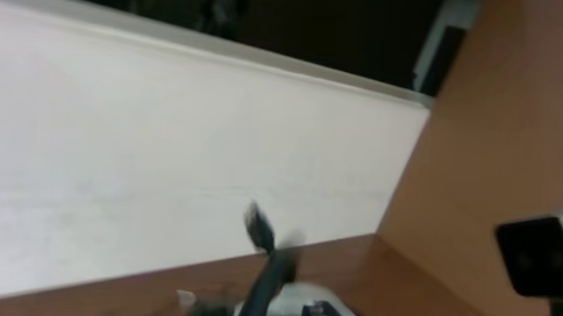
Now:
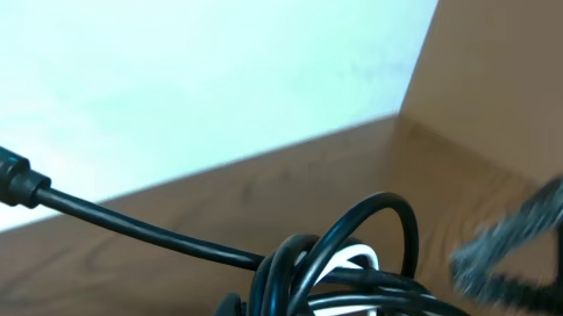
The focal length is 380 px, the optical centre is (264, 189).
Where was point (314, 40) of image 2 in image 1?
[305, 166]
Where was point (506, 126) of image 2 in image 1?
[468, 261]
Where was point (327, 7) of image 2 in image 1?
[318, 142]
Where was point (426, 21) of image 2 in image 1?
[403, 160]
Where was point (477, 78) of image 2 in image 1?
[444, 215]
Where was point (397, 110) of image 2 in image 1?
[373, 232]
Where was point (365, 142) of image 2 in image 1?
[341, 257]
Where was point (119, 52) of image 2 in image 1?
[139, 161]
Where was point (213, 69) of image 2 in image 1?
[214, 181]
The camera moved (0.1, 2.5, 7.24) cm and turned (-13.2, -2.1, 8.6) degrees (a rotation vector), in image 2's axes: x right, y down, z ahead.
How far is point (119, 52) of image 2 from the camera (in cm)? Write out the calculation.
Same point in image 1: (139, 161)
Lens distortion: small
Without the rotation = (139, 161) rotated by (13.2, 2.1, -8.6) degrees = (140, 90)
Parallax in y = 90 - 52 = 38 px
Pixels from centre = 90 - 189 = -99 px
Depth = (focal length * move down - pixels from centre * move ahead) / parallax = (380 * 2.5 - (-99) * 7.24) / 38 = (950 - (-716.76)) / 38 = 1666.76 / 38 = 43.9 cm
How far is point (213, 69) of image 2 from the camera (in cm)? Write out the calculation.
Same point in image 1: (214, 181)
Lens distortion: small
Without the rotation = (214, 181) rotated by (13.2, 2.1, -8.6) degrees = (219, 99)
Parallax in y = 99 - 69 = 30 px
Pixels from centre = 99 - 189 = -90 px
Depth = (focal length * move down - pixels from centre * move ahead) / parallax = (380 * 2.5 - (-90) * 7.24) / 30 = (950 - (-651.6)) / 30 = 1601.6 / 30 = 53.4 cm
